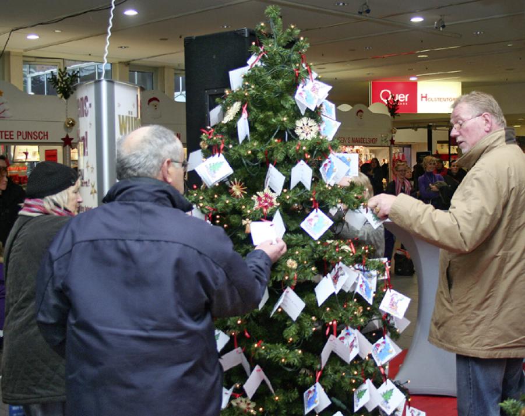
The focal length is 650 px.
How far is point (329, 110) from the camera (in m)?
2.758
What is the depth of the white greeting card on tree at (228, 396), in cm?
260.0
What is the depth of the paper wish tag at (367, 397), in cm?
266.0
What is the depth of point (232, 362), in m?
2.592
